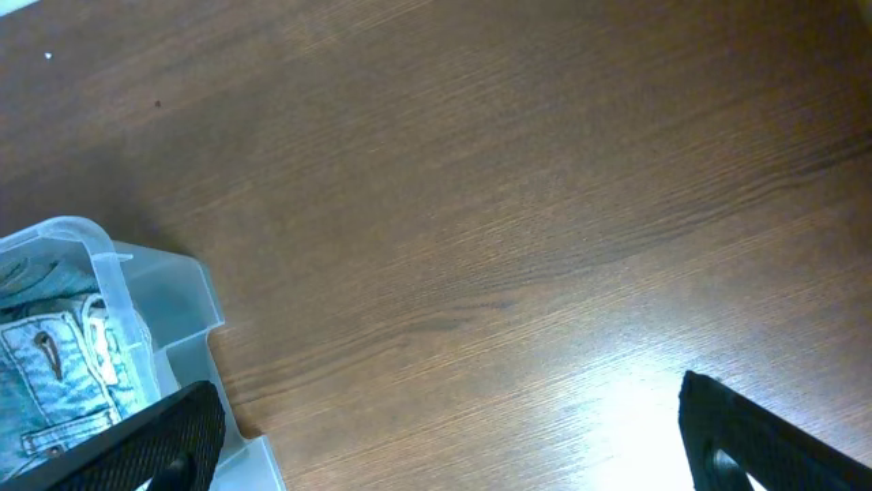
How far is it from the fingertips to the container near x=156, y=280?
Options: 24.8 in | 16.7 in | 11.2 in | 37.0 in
11.2 in
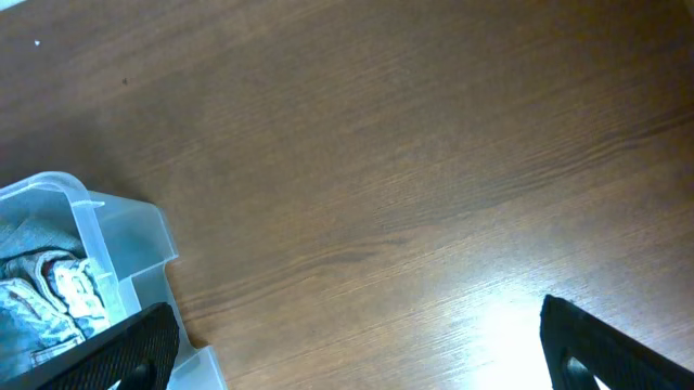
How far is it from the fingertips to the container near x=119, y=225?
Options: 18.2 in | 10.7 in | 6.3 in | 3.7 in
10.7 in
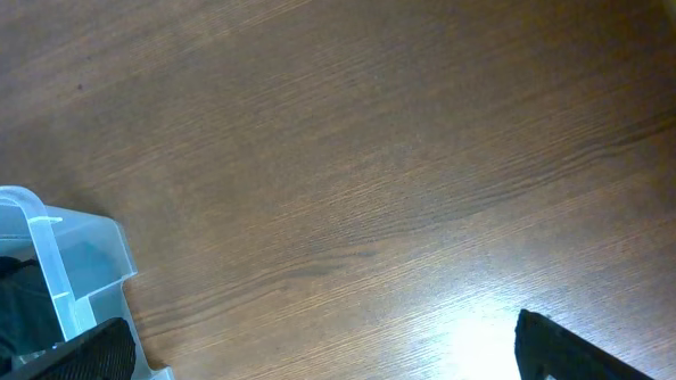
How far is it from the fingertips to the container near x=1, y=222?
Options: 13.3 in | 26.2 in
13.3 in
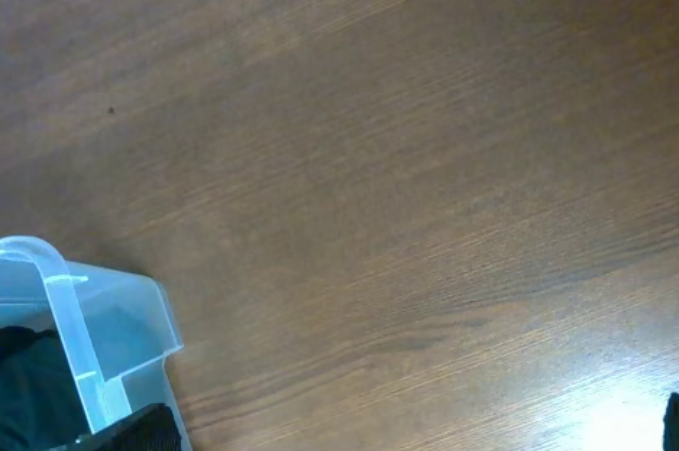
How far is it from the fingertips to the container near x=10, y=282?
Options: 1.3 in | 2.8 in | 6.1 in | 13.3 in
13.3 in
